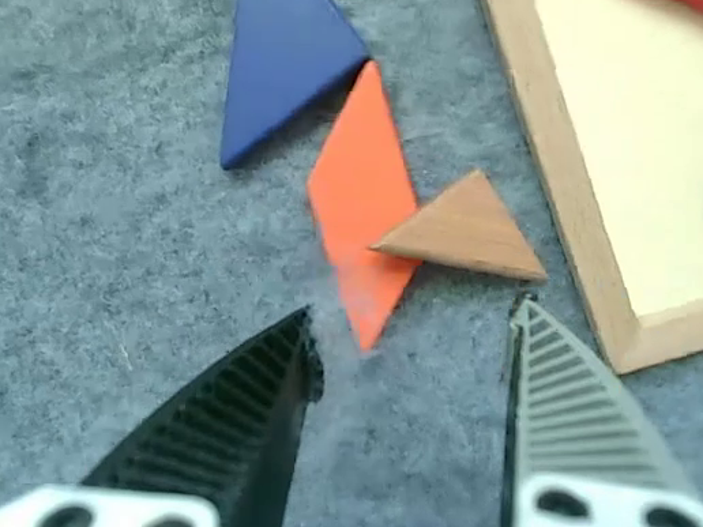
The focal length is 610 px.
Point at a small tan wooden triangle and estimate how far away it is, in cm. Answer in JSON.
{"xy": [465, 232], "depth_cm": 14.3}
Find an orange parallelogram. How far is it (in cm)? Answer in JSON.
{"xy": [360, 196], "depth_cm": 15.0}
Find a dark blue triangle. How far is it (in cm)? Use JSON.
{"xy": [281, 46], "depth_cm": 14.7}
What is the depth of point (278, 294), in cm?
16.5
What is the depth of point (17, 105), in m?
0.166
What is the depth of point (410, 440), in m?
0.165
